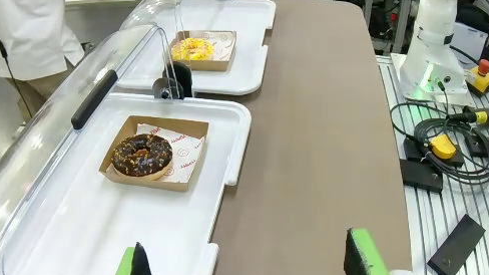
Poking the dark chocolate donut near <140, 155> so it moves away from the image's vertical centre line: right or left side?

right

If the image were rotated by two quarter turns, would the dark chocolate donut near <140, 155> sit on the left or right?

right

